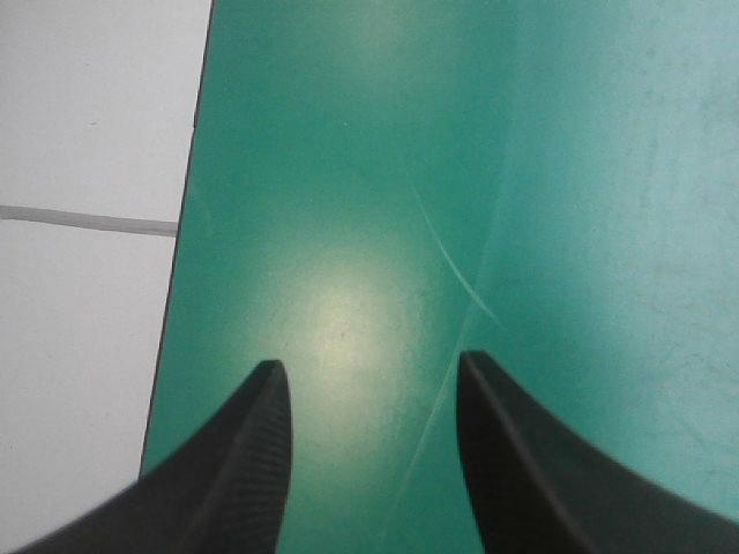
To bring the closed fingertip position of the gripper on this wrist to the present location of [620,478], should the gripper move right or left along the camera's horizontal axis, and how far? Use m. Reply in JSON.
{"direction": "right", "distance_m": 0.030}

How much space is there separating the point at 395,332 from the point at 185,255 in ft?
0.484

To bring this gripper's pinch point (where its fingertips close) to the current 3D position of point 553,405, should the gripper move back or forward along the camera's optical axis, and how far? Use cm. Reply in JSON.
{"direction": "forward", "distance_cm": 16.7}

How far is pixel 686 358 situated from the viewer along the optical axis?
0.270 m

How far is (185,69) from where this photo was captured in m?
0.379

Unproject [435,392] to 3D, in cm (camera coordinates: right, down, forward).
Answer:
(3.8, 7.8, 30.7)

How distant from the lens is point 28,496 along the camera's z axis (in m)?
0.394

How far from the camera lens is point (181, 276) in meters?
0.367

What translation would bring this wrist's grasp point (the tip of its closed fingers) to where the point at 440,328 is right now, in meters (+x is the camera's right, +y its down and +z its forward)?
(0.039, 0.012, 0.189)

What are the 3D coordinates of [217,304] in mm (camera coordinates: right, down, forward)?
(-92, 35, 356)

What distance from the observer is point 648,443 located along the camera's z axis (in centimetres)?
27.2

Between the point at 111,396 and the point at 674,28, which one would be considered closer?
the point at 674,28

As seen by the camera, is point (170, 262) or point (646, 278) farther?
point (170, 262)

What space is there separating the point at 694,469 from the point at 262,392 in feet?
0.814

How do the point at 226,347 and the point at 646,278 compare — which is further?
the point at 226,347

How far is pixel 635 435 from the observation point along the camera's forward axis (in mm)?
274

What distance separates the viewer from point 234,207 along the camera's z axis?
358 millimetres

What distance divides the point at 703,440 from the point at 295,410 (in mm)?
208

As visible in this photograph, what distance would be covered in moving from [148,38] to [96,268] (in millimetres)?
160

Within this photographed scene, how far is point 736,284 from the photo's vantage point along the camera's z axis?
0.265 m

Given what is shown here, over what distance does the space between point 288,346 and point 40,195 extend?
0.725 ft

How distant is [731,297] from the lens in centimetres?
26.6

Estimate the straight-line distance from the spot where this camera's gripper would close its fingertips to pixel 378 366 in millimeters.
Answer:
202

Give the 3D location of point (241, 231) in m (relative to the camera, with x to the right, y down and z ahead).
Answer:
(-0.076, -0.011, 0.355)

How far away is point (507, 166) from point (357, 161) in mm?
85
